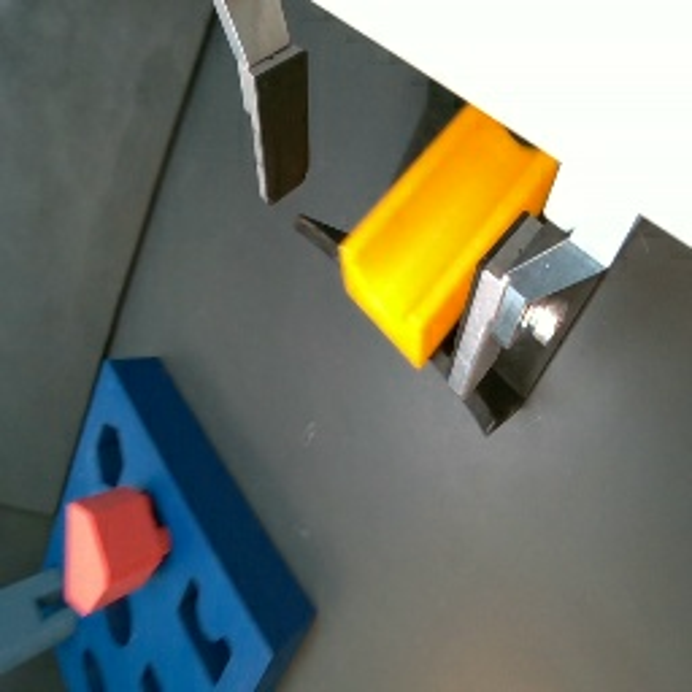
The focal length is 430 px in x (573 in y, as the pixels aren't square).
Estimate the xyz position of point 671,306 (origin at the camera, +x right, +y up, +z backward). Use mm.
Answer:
(154, 15, -193)

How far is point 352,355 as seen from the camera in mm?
285

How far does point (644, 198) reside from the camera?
0.206ft

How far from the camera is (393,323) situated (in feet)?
0.604

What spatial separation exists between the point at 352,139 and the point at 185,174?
0.564ft

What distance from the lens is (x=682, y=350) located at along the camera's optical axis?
7.55 inches

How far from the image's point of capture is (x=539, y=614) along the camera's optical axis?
0.225 metres

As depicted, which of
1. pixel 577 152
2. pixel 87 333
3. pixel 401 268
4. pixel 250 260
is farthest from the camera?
pixel 87 333

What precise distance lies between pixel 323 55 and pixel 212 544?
0.876 feet

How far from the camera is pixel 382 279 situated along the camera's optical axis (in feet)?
0.625

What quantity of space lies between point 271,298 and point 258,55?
20.3 cm

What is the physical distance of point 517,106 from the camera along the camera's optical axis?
72mm

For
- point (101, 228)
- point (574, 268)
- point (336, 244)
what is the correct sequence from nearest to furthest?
point (574, 268)
point (336, 244)
point (101, 228)

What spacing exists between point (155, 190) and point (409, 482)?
30.8 cm

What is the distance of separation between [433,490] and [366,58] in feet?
0.699

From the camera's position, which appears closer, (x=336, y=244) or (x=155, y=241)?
(x=336, y=244)

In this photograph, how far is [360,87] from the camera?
0.280m

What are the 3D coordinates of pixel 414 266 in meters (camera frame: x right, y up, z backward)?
(0.035, 0.028, -0.193)

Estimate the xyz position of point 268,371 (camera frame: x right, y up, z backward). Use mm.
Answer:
(-53, -13, -324)

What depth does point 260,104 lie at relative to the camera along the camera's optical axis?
0.415 feet

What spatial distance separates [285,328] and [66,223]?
0.234 metres

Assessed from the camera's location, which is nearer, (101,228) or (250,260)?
(250,260)
